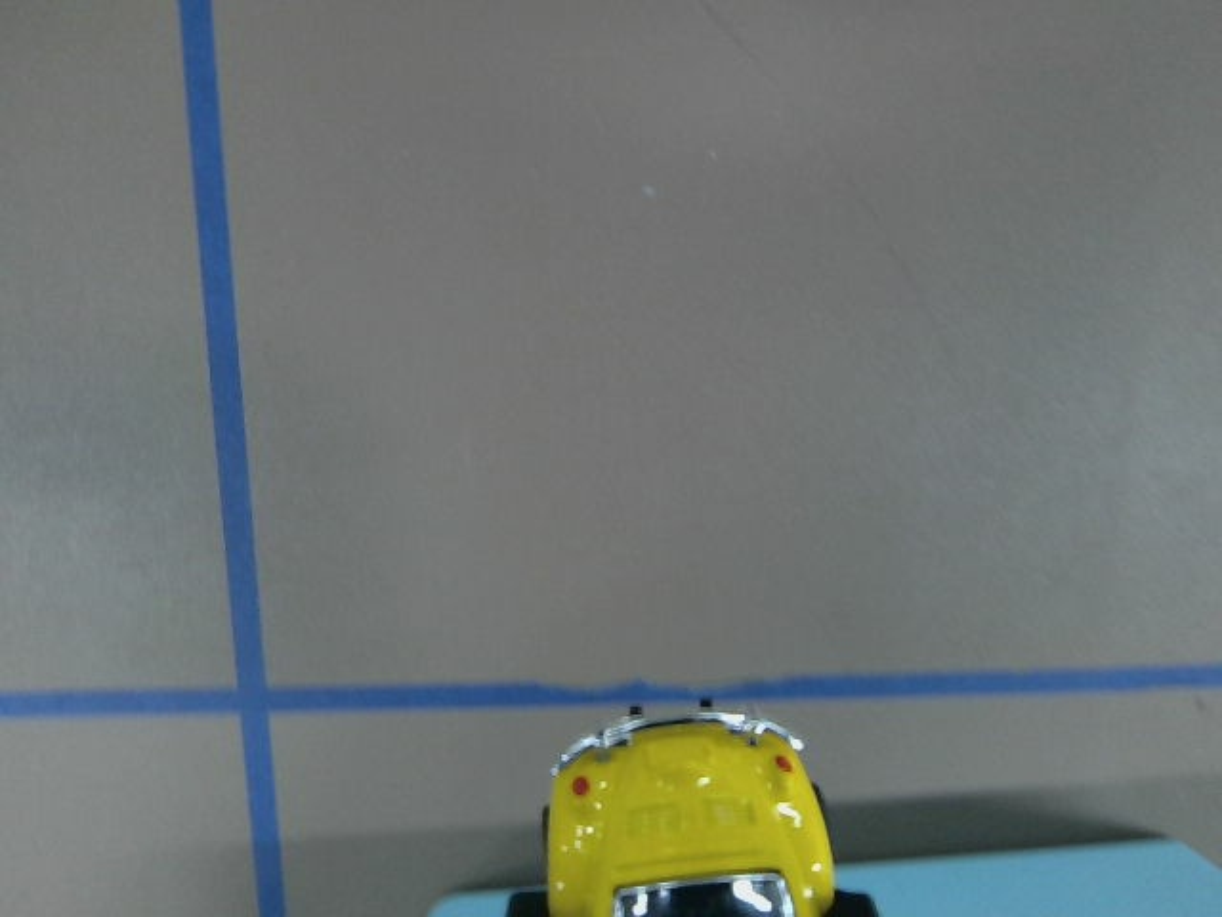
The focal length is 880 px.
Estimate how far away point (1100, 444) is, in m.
0.321
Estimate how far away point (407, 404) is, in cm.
30.3
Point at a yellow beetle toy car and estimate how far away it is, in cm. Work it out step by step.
Position in the image: (680, 816)
Edges: (547, 809), (820, 809)
Apparent span = 820 - 547 = 273 px
Actual span ≈ 4.3 cm
Depth = focal length * actual span / apparent span = 880 * 4.3 / 273 = 13.9 cm
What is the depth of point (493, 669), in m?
0.322
